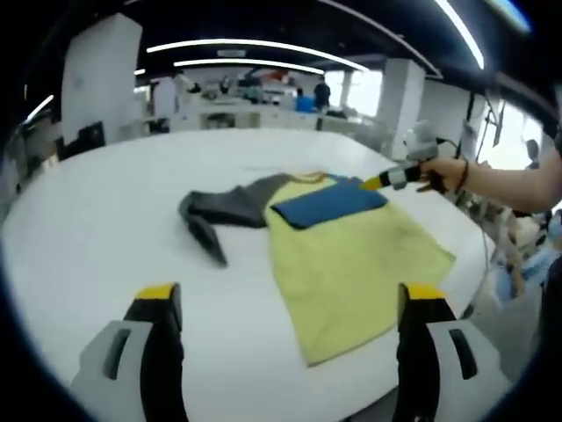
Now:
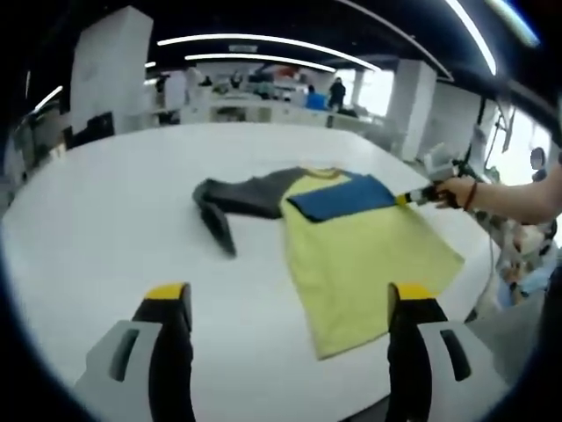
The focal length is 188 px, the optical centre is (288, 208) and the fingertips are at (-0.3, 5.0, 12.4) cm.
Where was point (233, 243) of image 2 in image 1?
[221, 253]
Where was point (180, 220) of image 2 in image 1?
[167, 232]
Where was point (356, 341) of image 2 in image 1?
[344, 347]
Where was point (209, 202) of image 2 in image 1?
[194, 215]
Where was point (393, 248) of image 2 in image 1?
[381, 250]
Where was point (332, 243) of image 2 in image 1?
[318, 249]
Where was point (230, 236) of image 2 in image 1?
[218, 246]
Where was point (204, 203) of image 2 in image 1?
[189, 216]
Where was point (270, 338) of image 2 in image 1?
[258, 347]
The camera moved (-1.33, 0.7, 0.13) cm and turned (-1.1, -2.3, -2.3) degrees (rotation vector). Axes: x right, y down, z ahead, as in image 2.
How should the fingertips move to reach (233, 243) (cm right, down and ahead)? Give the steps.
In image 1: (221, 253)
Lens distortion: small
Corrected for the turn = (221, 253) rotated by (1.1, 2.3, 2.3) degrees = (228, 246)
Parallax in x = 228 - 233 = -5 px, too small to triangulate
Depth by eye ≈ 26.2 cm
Right of the camera ≈ -8.0 cm
Down from the camera ≈ 5.1 cm
Offset = (right, down, depth) - fingertips = (-8.0, 5.1, 26.2) - (-0.3, 5.0, 12.4) = (-7.7, 0.1, 13.8) cm
Would closing now pinch that exact spot? no
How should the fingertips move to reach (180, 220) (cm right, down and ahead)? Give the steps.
In image 1: (167, 232)
Lens distortion: too large to triangulate
Depth by eye ≈ 28.9 cm
Right of the camera ≈ -18.8 cm
Down from the camera ≈ 2.1 cm
Offset = (right, down, depth) - fingertips = (-18.8, 2.1, 28.9) - (-0.3, 5.0, 12.4) = (-18.5, -2.9, 16.5) cm
Would closing now pinch that exact spot? no
